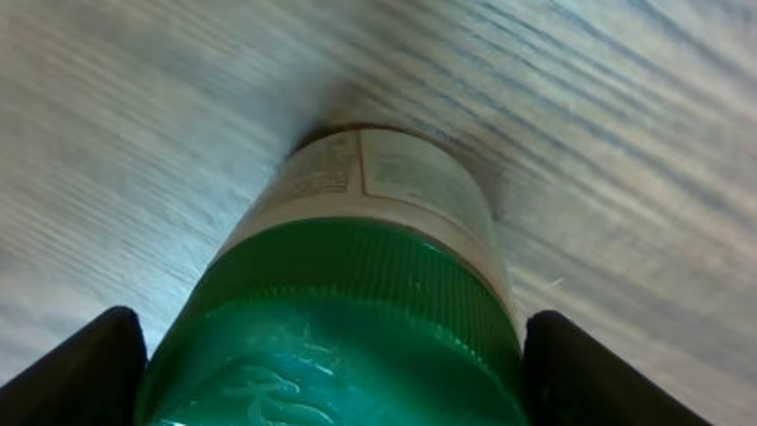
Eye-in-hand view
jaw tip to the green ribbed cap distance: 0.020 meters.
